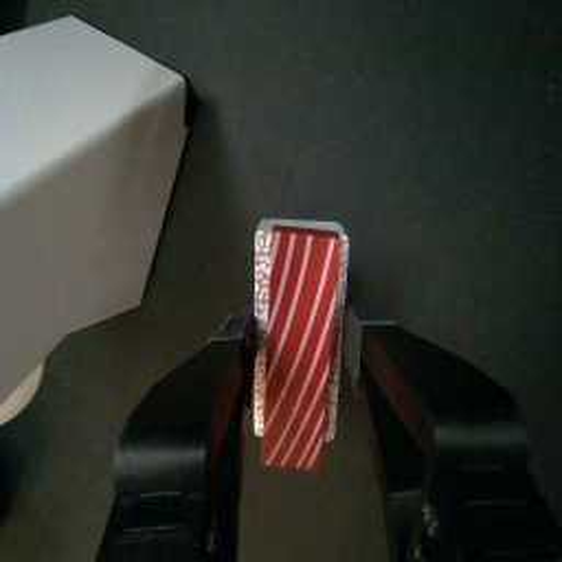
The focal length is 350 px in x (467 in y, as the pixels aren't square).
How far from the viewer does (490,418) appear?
72 mm

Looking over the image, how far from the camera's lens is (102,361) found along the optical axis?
23.1 cm

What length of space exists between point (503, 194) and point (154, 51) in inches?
8.19

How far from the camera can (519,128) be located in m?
0.180

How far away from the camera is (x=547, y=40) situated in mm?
174

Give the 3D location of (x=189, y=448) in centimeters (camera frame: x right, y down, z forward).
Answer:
(-1.9, 2.6, 7.1)

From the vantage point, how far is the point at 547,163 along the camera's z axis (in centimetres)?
17.9

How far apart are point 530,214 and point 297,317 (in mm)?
142

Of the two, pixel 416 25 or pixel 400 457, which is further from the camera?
pixel 416 25

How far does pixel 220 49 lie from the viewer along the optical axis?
0.656ft

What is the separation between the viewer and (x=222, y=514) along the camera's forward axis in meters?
0.099

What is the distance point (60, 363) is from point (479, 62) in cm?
29.4

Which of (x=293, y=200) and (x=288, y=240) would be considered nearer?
(x=288, y=240)

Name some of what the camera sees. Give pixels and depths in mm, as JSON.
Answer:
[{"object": "salmon sushi", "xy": [299, 341], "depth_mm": 133}]

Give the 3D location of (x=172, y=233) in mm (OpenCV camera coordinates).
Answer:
(-69, -21, 215)

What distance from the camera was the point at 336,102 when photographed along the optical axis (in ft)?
0.633

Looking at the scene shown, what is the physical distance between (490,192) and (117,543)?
7.90 inches

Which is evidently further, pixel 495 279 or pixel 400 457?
pixel 495 279
